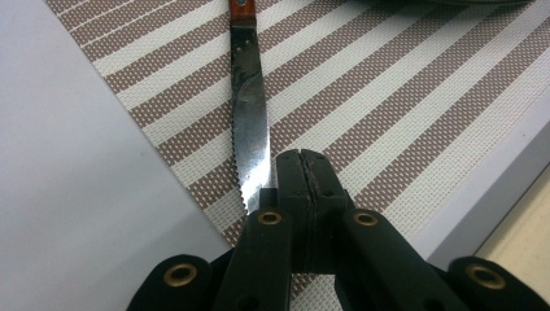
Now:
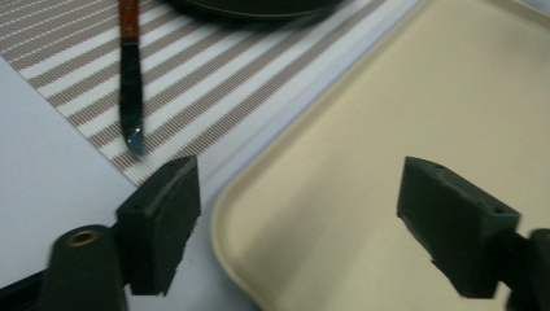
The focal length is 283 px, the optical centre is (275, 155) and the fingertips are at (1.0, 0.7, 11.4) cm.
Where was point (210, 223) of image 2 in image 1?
out of view
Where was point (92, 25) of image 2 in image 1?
out of view
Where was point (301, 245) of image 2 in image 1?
out of view
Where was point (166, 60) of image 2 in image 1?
[296, 56]
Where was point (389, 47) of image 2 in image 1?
out of view
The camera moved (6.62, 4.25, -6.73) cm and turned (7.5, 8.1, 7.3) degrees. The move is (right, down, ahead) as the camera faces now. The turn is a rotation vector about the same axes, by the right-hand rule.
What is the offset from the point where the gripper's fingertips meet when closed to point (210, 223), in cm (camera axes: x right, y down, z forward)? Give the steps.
Match in image 1: out of view, so can't triangulate
Depth: about 13.7 cm
Right of the camera = (x - centre x) * depth / focal length = (210 - 275) * 13.7 / 283 = -3.1 cm
Down from the camera = (y - centre y) * depth / focal length = (223 - 155) * 13.7 / 283 = 3.3 cm
Offset = (right, down, depth) - fingertips = (-3.1, 3.3, 13.7) - (1.0, 0.7, 11.4) = (-4.1, 2.6, 2.3) cm
Between the fingers? no
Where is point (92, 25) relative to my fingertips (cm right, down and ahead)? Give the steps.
Match in image 1: out of view, so can't triangulate
Depth: about 22.1 cm
Right of the camera: about -14.4 cm
Down from the camera: about -10.3 cm
Offset = (right, down, depth) - fingertips = (-14.4, -10.3, 22.1) - (1.0, 0.7, 11.4) = (-15.4, -11.0, 10.7) cm
Between the fingers? no
